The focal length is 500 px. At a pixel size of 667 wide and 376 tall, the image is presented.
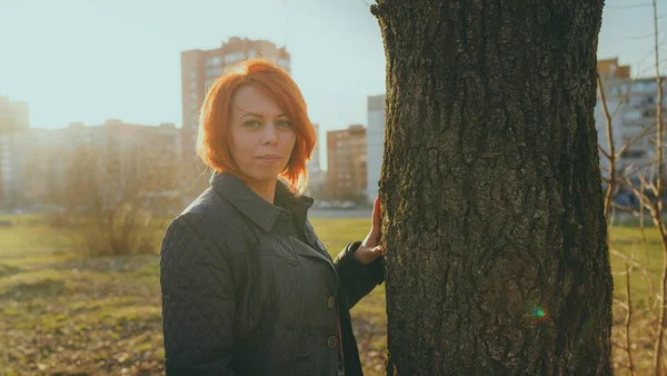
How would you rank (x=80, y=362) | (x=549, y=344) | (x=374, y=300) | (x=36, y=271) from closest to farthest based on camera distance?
1. (x=549, y=344)
2. (x=80, y=362)
3. (x=374, y=300)
4. (x=36, y=271)

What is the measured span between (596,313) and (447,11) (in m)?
1.09

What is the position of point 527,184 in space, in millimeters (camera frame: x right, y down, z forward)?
(597, -12, 1554)

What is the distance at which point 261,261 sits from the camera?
5.50 feet

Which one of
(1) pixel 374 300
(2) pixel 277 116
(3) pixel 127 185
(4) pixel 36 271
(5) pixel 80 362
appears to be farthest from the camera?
(3) pixel 127 185

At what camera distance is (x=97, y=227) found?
13.0m

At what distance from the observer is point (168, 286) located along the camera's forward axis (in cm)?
155

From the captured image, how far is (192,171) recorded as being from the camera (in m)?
13.9

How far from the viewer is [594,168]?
1649 mm

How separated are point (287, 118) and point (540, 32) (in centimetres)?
91

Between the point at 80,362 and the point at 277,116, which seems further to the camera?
the point at 80,362

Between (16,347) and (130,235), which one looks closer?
(16,347)

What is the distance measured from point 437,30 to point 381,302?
624 centimetres

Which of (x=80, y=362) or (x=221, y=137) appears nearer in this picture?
(x=221, y=137)

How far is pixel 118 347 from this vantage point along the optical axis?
16.9 feet

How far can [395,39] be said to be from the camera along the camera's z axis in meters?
1.78

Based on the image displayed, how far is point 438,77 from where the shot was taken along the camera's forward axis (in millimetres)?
1645

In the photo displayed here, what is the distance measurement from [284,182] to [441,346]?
945 mm

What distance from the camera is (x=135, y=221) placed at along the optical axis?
13.3 meters

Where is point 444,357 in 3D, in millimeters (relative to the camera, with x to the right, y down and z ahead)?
(367, 562, 1673)

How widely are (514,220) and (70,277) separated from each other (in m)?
9.80

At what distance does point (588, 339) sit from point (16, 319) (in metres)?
6.88

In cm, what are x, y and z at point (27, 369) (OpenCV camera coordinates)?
(-276, 164, 454)
